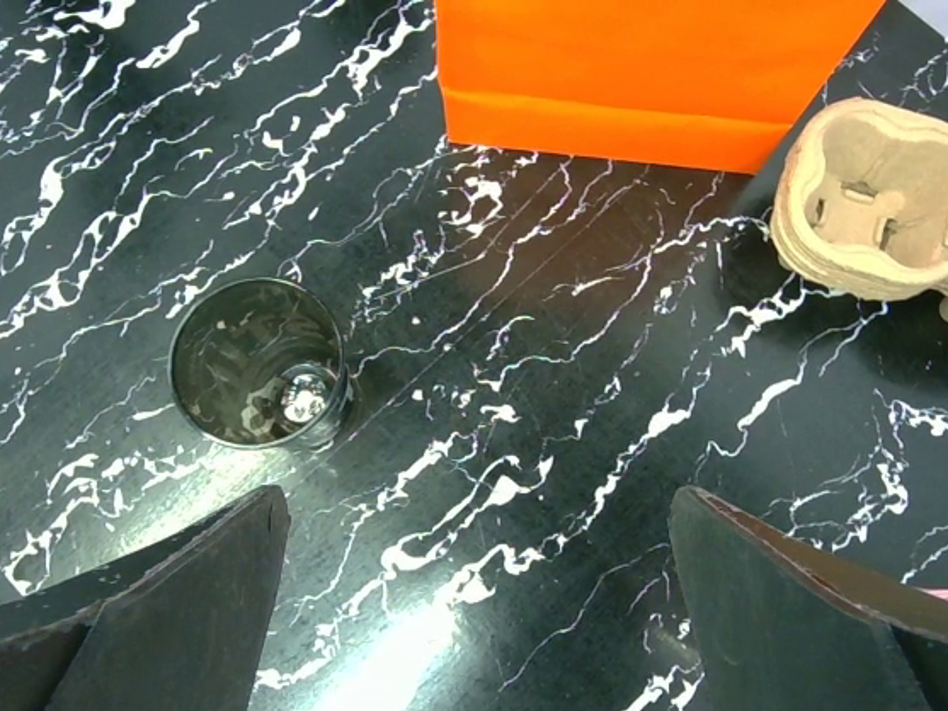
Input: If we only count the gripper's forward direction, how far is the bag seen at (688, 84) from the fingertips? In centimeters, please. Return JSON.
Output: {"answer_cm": 29.5}
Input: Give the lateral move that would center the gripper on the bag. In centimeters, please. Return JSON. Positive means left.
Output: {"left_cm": -11.6}
